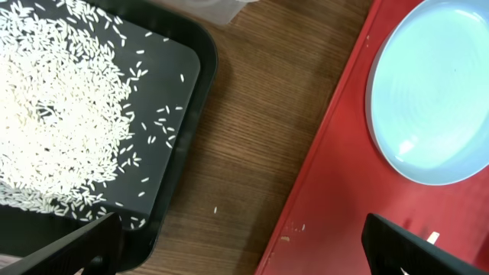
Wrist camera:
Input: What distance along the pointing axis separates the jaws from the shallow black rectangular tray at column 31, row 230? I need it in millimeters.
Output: 65 millimeters
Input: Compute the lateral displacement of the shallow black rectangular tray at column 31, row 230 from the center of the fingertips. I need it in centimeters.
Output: 16.1 centimeters to the left
